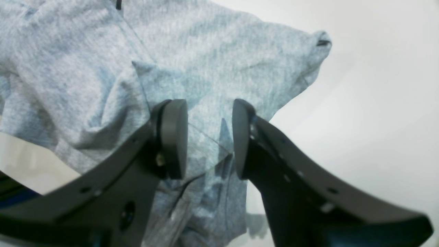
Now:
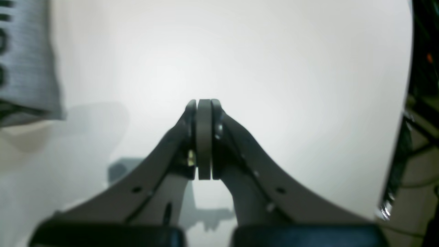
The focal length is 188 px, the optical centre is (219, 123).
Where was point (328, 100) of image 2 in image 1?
out of view
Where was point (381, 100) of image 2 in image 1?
out of view
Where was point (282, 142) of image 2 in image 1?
[406, 99]
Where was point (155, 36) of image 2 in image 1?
out of view
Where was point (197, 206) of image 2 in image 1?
hidden
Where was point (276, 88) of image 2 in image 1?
[403, 32]
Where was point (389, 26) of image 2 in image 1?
out of view
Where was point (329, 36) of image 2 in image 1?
out of view
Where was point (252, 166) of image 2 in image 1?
on the gripper
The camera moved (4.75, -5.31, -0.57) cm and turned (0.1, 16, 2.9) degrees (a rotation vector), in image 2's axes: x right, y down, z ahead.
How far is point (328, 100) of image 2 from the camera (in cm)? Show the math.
Same point in image 1: out of view, so can't triangulate
Depth by eye ≈ 25.1 cm
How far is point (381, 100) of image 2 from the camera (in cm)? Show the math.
Same point in image 1: out of view, so can't triangulate
Depth by eye ≈ 28.7 cm
